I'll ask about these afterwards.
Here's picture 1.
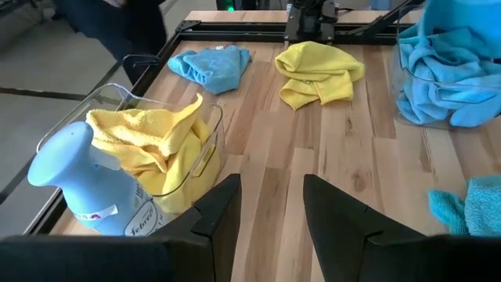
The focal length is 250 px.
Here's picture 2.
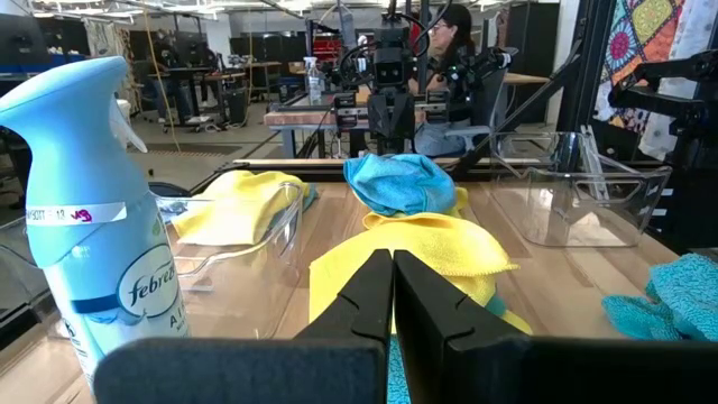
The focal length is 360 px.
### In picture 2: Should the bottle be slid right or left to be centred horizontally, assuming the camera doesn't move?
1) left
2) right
2) right

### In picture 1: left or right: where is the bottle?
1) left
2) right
1) left

